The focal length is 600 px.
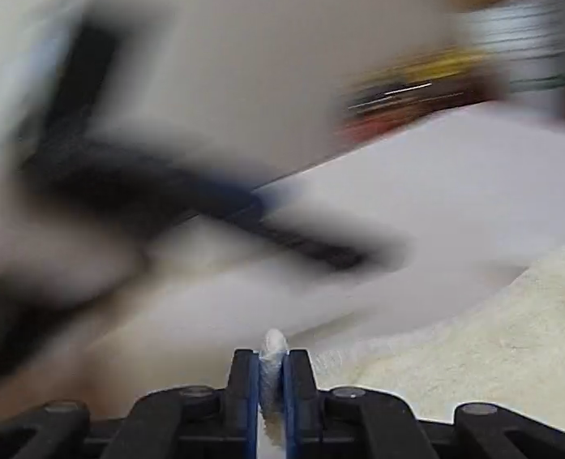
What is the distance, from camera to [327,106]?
6.620 ft

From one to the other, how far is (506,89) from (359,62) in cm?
52.2

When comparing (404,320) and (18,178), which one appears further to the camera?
(404,320)

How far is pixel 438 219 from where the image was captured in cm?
38.5

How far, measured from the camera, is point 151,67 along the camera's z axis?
5.732 ft

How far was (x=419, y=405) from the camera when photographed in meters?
0.248

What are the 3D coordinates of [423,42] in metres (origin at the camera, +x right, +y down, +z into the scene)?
(0.516, -0.676, 2.077)

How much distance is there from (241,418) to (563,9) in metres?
2.242

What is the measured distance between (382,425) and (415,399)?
17.9 centimetres

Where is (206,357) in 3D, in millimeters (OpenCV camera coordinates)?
(-42, 70, 325)

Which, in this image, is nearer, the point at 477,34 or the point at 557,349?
the point at 557,349

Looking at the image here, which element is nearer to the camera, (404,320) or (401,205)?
(404,320)

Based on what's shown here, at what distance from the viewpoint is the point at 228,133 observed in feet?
6.286

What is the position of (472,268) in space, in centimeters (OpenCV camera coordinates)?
(10.6, 2.2, 32.6)

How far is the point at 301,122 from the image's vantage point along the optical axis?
1997 millimetres

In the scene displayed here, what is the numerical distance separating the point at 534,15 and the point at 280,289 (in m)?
1.915

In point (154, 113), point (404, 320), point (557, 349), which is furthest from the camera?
point (154, 113)

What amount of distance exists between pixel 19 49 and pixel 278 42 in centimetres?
81.1

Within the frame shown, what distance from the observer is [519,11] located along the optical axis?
1.849m

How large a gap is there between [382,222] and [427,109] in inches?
61.33

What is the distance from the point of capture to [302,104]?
1979 mm

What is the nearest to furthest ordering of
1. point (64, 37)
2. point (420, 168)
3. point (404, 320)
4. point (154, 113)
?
point (64, 37) → point (404, 320) → point (420, 168) → point (154, 113)

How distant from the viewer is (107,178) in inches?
8.81
